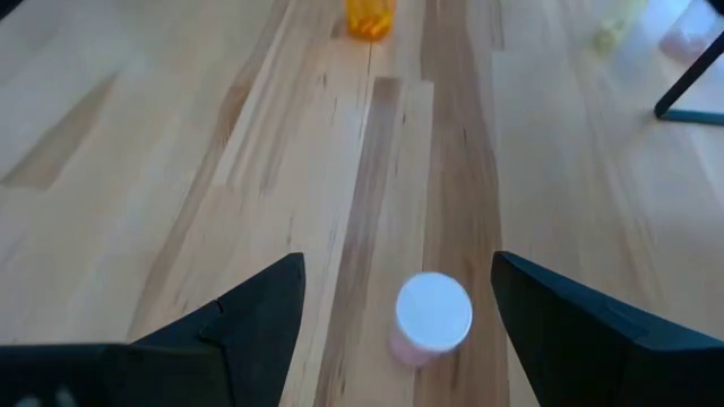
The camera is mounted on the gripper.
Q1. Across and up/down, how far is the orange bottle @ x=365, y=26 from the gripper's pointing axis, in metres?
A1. Left: 0.012 metres / up: 0.086 metres.

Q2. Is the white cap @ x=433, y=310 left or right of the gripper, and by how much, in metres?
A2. Right: 0.012 metres.

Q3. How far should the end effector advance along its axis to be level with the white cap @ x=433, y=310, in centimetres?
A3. 0.7 centimetres.

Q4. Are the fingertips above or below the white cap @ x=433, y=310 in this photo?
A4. Above.

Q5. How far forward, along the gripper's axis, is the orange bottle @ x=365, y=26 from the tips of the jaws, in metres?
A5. 0.223 metres.

